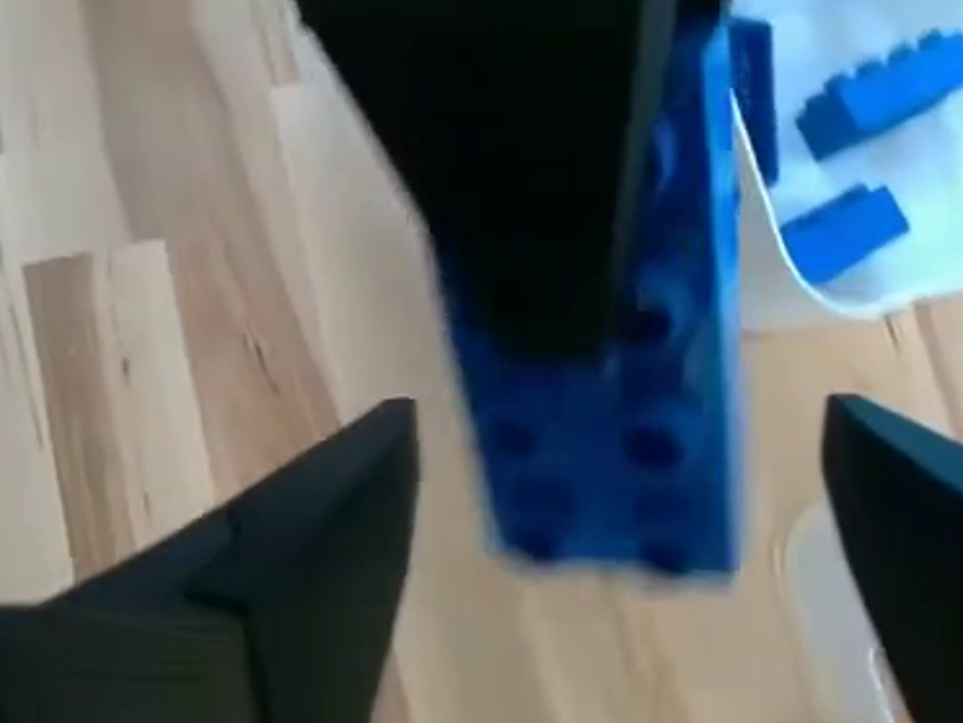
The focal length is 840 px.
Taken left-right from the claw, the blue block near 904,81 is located 0.130 metres right.
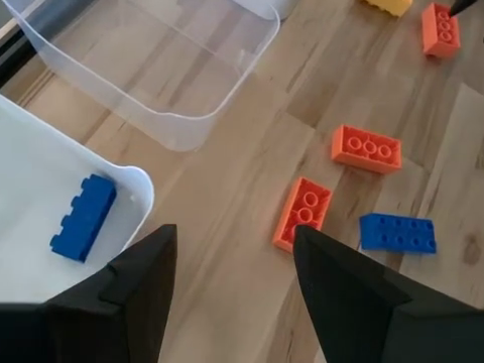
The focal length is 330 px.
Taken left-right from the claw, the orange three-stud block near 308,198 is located 0.077 metres right.
